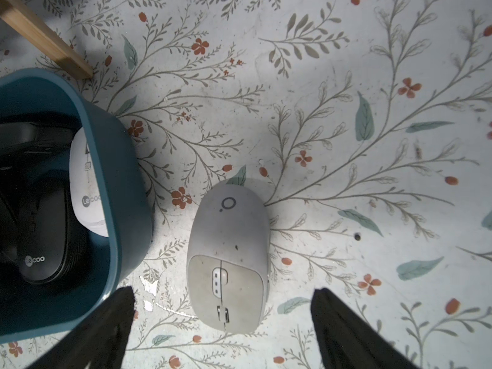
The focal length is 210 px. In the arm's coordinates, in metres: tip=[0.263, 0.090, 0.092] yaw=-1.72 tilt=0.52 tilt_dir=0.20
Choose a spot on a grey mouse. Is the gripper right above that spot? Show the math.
Grey mouse: pixel (227, 255)
Spot straight below the gripper: (239, 263)
Error right in the picture ≈ -0.009 m
Error up in the picture ≈ 0.005 m
Picture right, in the arm's axes = (cos(yaw), sin(yaw)) = (cos(-1.72), sin(-1.72)) = (-0.149, -0.989)
Picture up, in the arm's axes = (-sin(yaw), cos(yaw)) = (0.989, -0.149)
Move = error right * picture right + error up * picture up = -0.009 * (-0.149, -0.989) + 0.005 * (0.989, -0.149) = (0.006, 0.008) m
Goal = tip + move = (0.263, 0.090) + (0.006, 0.008) = (0.269, 0.098) m
Distance to move = sqrt(0.006^2 + 0.008^2) = 0.010 m
Lined up (within 0.02 m)? 0.010 < 0.02, so yes
